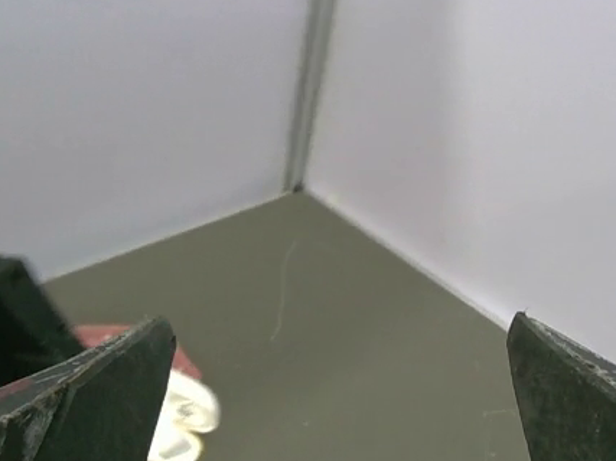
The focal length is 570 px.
The point at [352, 149] is farther from the camera than the point at [183, 293] by 18.9 centimeters.
The distance between the lens and the point at [569, 437] is 10.4 centimeters.
The depth of the point at [6, 208] is 68.6 centimeters.
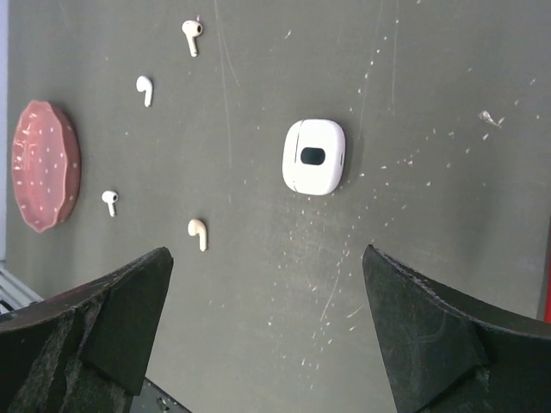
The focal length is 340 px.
The point at [190, 74] is farther from the camera than the point at [474, 368] by 26.6 centimeters.
The distance between the lens and the point at [53, 42] is 50.6 centimeters.
The depth of the point at [517, 167] is 18.6 centimeters.
